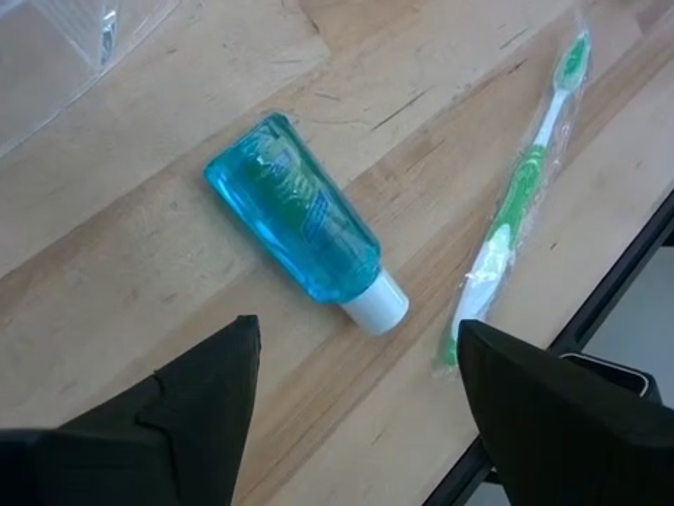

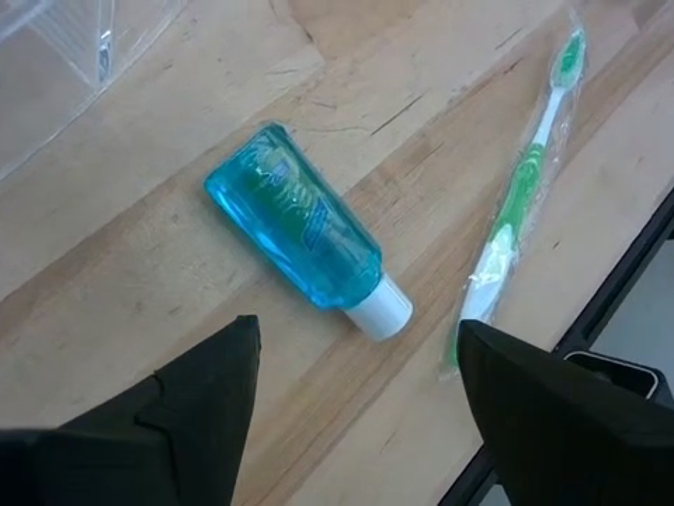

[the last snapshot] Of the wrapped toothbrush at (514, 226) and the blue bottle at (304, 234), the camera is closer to the blue bottle.
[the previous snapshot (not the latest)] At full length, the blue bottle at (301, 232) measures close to 4 inches.
